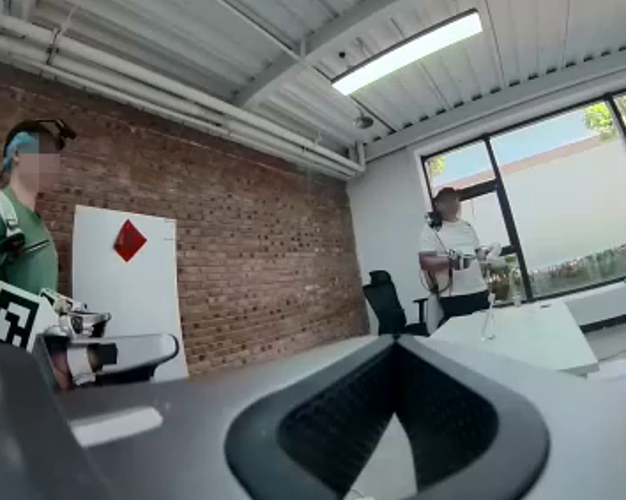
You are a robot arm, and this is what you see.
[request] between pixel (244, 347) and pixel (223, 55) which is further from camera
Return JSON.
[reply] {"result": "pixel (244, 347)"}
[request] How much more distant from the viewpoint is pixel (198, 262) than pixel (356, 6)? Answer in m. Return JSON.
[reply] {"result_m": 0.79}
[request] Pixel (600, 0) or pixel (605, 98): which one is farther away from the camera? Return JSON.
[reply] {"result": "pixel (605, 98)"}
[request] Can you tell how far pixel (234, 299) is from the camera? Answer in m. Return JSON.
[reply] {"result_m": 2.31}
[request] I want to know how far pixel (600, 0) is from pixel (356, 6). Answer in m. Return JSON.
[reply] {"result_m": 2.12}
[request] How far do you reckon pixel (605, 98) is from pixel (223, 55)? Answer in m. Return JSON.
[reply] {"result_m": 4.02}
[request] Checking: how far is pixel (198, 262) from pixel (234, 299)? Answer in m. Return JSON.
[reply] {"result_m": 0.41}
